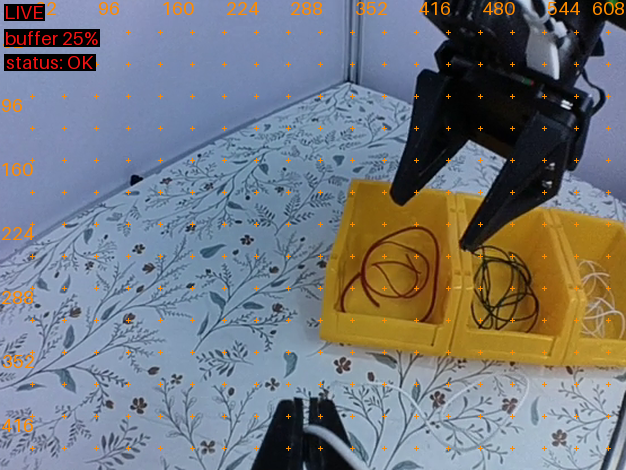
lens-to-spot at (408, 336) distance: 33.1cm
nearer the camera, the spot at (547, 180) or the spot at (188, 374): The spot at (547, 180)
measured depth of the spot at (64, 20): 37.9cm
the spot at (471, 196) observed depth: 40.6cm
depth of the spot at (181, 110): 60.0cm
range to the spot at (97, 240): 46.8cm
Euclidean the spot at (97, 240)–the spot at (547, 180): 51.1cm
